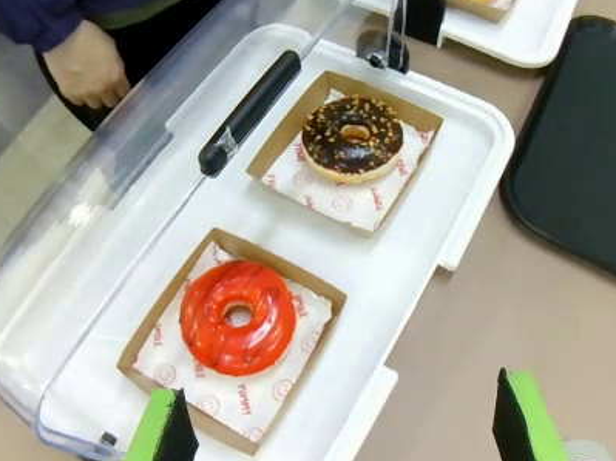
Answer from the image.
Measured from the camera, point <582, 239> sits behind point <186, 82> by 13.7 centimetres.
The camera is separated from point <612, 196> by 49.5 centimetres.
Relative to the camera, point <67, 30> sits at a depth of 59.5 centimetres.
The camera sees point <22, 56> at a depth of 190.7 centimetres.
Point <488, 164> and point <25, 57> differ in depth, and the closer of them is point <488, 164>.
